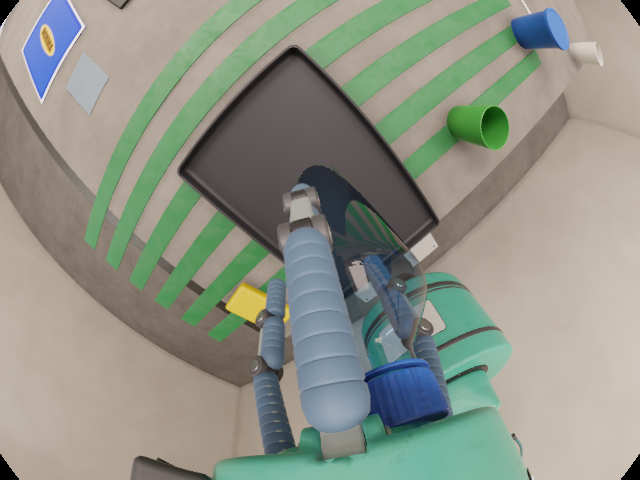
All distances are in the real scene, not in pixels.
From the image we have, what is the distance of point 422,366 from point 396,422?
2.5 cm

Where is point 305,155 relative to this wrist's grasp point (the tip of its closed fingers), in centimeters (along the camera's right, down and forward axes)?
(-2.3, -15.1, 18.5)

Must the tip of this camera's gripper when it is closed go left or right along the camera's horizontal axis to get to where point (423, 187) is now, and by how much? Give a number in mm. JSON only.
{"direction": "right", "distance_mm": 202}

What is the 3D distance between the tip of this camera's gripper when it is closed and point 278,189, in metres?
0.24

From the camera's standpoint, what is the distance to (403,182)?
1.311ft

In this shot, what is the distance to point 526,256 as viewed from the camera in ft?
3.23

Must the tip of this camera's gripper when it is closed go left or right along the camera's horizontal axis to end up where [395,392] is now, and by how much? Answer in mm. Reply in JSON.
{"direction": "right", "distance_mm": 23}

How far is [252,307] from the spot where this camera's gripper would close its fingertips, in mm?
367

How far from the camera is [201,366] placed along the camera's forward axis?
1.89 meters

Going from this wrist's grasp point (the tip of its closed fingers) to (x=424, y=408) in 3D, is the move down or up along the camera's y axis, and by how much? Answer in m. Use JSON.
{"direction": "down", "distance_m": 0.035}

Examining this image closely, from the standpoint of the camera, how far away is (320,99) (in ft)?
1.04

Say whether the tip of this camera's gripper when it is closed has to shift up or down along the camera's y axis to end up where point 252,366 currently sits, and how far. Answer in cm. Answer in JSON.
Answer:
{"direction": "down", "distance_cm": 6.5}

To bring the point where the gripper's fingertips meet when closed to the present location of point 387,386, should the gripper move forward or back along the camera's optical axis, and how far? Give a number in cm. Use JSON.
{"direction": "back", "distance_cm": 11.7}

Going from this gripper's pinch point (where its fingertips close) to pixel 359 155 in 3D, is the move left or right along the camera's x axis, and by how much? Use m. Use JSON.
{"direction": "right", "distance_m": 0.067}

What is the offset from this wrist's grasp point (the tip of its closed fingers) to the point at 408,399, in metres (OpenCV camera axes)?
(0.027, 0.033, -0.123)

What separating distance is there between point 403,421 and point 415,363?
0.87 inches

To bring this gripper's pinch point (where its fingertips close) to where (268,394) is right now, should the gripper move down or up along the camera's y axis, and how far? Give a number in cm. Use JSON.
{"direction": "down", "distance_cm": 7.0}

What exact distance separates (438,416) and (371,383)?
0.03m

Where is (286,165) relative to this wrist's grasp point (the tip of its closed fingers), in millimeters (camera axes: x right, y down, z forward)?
(-54, -136, 190)

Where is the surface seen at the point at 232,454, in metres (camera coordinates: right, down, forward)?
(-0.826, 2.026, 1.407)
